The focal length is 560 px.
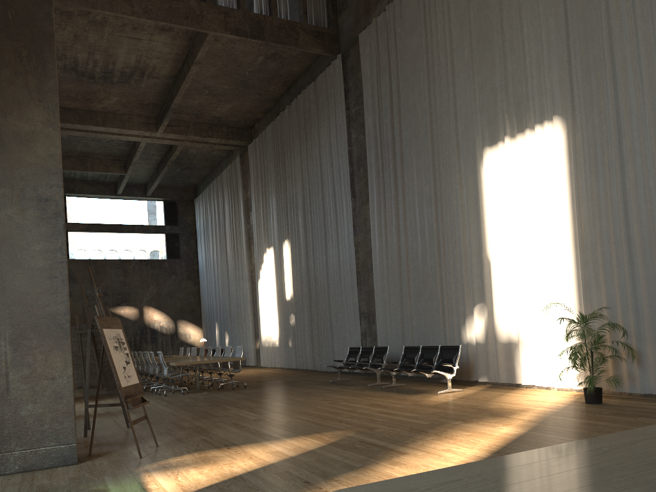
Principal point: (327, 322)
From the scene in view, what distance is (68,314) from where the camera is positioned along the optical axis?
5.88m

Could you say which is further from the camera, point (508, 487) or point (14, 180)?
point (14, 180)

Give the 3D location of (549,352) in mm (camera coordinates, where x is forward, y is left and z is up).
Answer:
(9404, -3697, -499)

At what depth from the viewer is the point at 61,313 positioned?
19.2ft

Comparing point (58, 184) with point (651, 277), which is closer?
point (58, 184)

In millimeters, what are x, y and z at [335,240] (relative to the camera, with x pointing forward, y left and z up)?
(15880, -208, 2301)

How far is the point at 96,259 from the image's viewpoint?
28075 mm

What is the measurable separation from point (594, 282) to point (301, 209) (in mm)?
10875

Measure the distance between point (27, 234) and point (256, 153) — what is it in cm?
1637

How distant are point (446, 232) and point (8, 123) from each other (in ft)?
26.6

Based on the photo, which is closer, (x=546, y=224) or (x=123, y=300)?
(x=546, y=224)

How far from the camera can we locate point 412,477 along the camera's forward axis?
10.7 feet

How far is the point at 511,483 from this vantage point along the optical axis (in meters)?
3.01

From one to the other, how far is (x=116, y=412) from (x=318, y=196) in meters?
9.15

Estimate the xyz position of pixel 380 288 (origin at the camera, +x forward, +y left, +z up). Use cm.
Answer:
(1381, -130, 82)

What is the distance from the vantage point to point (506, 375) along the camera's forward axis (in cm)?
1025

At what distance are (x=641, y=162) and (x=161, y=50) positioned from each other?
1314cm

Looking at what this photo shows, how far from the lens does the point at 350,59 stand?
15.0 metres

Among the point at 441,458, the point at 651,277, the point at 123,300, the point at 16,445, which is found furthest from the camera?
the point at 123,300

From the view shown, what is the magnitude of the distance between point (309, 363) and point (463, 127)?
359 inches

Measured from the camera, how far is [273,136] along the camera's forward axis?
19.5m

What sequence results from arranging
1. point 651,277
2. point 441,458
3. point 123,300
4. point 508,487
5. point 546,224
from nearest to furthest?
point 508,487, point 441,458, point 651,277, point 546,224, point 123,300

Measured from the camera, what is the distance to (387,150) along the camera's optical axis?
1335 centimetres
